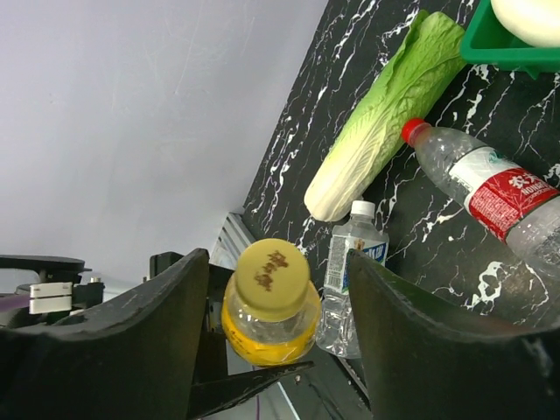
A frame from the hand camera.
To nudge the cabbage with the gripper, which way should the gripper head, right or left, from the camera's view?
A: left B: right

B

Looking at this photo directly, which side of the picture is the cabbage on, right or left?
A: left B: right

B

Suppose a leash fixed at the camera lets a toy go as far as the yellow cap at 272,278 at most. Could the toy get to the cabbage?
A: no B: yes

A

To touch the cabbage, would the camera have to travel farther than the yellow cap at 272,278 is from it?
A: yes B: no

A

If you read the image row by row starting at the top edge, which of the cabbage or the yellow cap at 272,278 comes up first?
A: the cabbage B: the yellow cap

A

